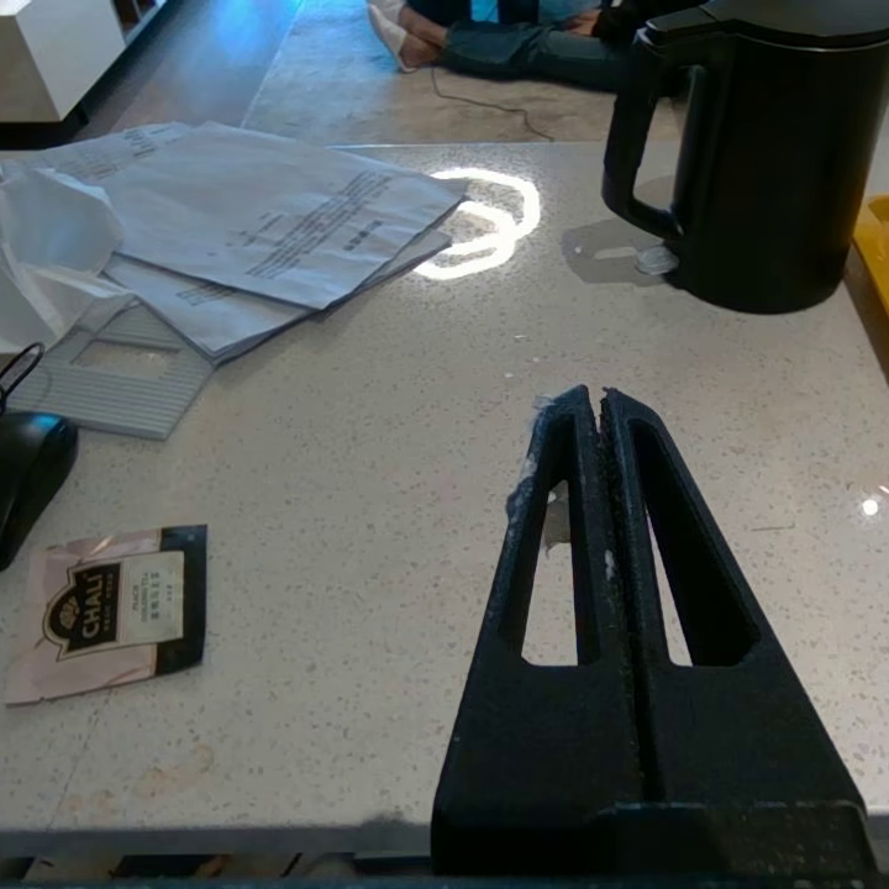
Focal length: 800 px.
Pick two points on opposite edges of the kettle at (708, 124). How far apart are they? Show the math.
Physical size ≈ 16.9 cm
Endpoints: (616, 100), (869, 168)
Size in the image = √((869 - 616)² + (168 - 100)²) = 262 px
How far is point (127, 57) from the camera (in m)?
2.957
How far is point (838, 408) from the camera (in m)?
0.502
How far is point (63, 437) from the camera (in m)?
0.470
